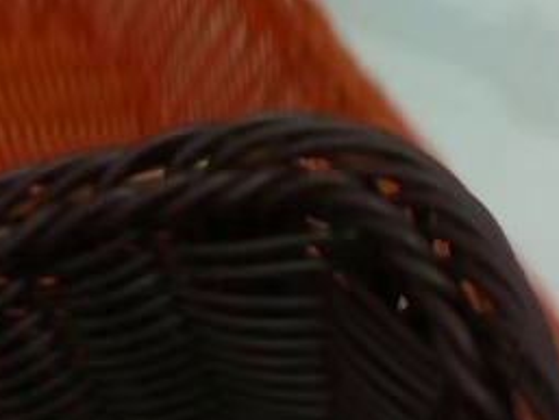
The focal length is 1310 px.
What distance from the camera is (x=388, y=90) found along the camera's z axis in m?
0.601

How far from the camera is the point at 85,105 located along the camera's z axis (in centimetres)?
51.0

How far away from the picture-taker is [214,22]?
50.3cm

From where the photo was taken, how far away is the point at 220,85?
1.634 feet

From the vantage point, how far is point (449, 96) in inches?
24.17

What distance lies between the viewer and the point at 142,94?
20.50 inches

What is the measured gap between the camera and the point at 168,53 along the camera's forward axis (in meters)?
0.518

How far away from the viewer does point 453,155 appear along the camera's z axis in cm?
58.4

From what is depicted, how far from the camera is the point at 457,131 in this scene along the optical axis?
1.959 ft
